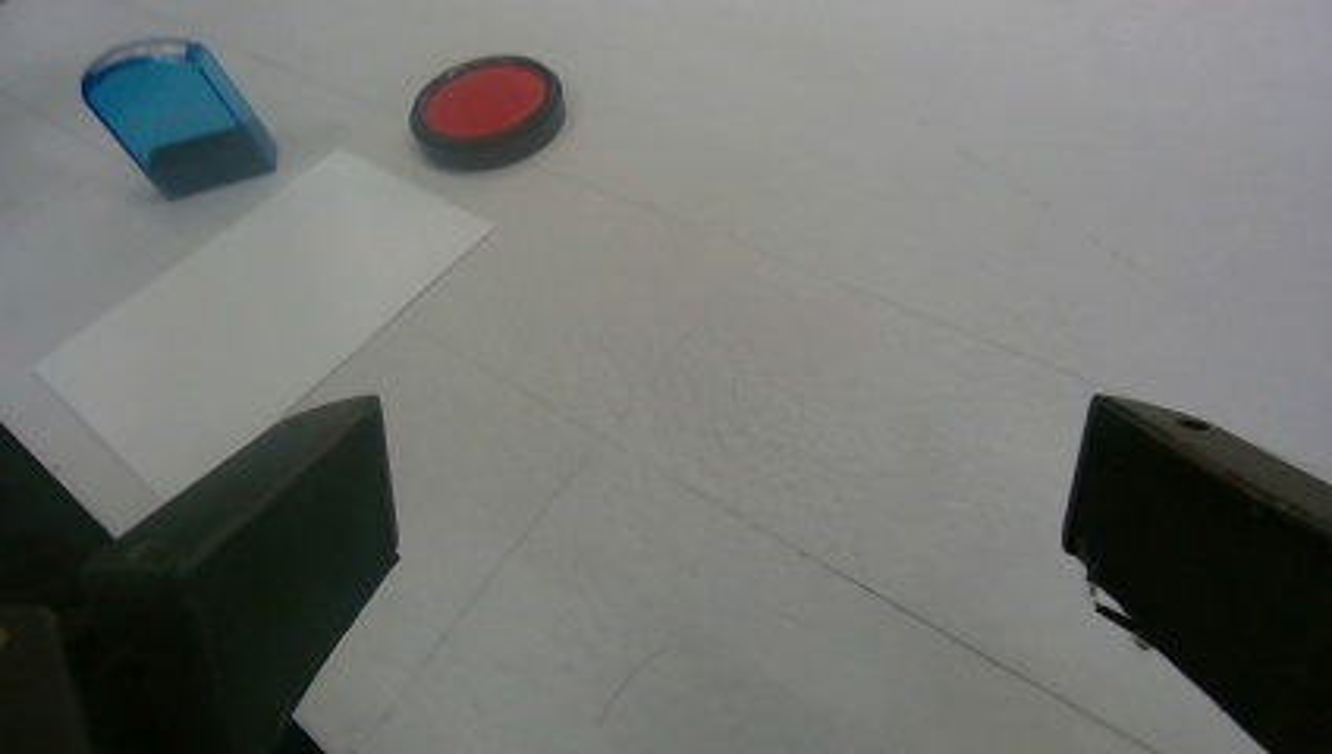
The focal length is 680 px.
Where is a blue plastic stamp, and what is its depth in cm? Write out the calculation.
Location: (164, 98)
Edge pixels: (133, 156), (229, 79)
Size in pixels = sqrt((229 - 133)**2 + (156 - 79)**2) = 123 px
Physical size ~ 5.3 cm
Distance = focal length * physical size / size in pixels = 680 * 5.3 / 123 = 29.3 cm
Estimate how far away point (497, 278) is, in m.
0.255
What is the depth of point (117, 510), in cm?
21.6
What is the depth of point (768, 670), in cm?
16.8
